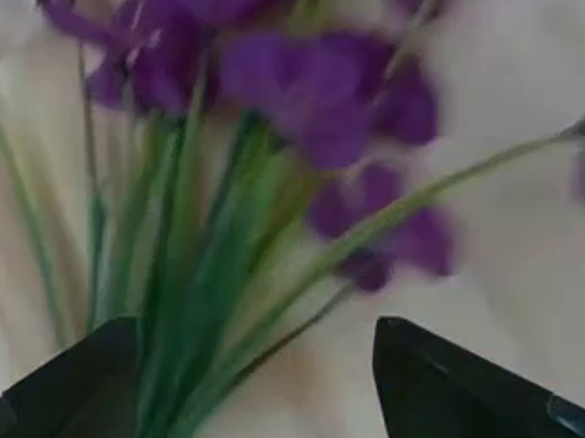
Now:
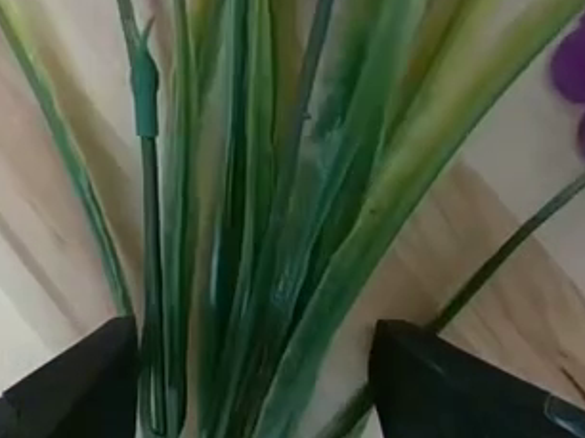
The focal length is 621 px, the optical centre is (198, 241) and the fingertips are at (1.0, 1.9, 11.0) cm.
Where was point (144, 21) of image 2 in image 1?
[102, 177]
